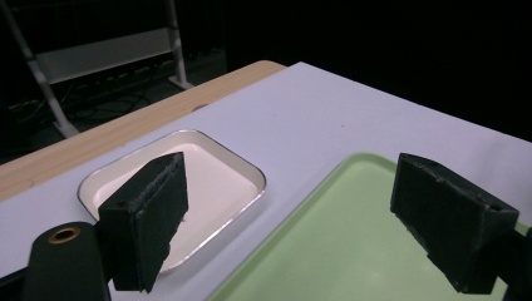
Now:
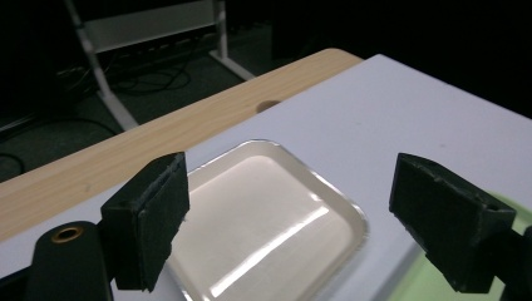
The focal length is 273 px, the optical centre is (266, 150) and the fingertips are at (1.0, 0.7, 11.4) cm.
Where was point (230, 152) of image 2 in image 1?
[158, 141]
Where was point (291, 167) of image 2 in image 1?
[212, 149]
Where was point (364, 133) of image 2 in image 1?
[279, 121]
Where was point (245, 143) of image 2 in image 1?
[173, 133]
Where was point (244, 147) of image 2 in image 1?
[171, 137]
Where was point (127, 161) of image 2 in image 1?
[70, 160]
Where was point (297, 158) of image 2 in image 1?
[218, 142]
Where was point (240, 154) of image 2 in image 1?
[168, 143]
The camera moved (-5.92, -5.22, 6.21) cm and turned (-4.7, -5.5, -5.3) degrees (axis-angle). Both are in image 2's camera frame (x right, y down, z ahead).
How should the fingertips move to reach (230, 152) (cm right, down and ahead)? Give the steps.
Match in image 1: (158, 141)
Lens distortion: small
Corrected for the turn = (158, 141) rotated by (4.7, 5.5, 5.3) degrees = (189, 111)
Parallax in x = 189 - 230 = -41 px
Pixels from centre = 189 - 266 = -77 px
Depth = (focal length · move right - pixels from centre · move ahead) / parallax = (273 · (-5.92) - (-77) · 6.21) / (-41) = (-1616.16 - (-478.17)) / (-41) = -1137.99 / (-41) = 27.8 cm
Right of the camera = (x - centre x) · depth / focal length = (230 - 266) · 27.8 / 273 = -3.7 cm
Down from the camera = (y - centre y) · depth / focal length = (152 - 150) · 27.8 / 273 = 0.2 cm
From the fingertips = (right, down, depth) - fingertips = (-3.7, 0.2, 27.8) - (1.0, 0.7, 11.4) = (-4.7, -0.5, 16.4) cm
Would the fingertips close on that exact spot? no
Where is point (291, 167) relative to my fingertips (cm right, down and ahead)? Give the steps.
Match in image 1: (212, 149)
Lens distortion: small
Corrected for the turn = (212, 149) rotated by (4.7, 5.5, 5.3) degrees = (240, 123)
Parallax in x = 240 - 291 = -51 px
Pixels from centre = 240 - 266 = -26 px
Depth = (focal length · move right - pixels from centre · move ahead) / parallax = (273 · (-5.92) - (-26) · 6.21) / (-51) = (-1616.16 - (-161.46)) / (-51) = -1454.7 / (-51) = 28.5 cm
Right of the camera = (x - centre x) · depth / focal length = (291 - 266) · 28.5 / 273 = 2.6 cm
Down from the camera = (y - centre y) · depth / focal length = (167 - 150) · 28.5 / 273 = 1.8 cm
From the fingertips = (right, down, depth) - fingertips = (2.6, 1.8, 28.5) - (1.0, 0.7, 11.4) = (1.6, 1.1, 17.1) cm
Would the fingertips close on that exact spot? no
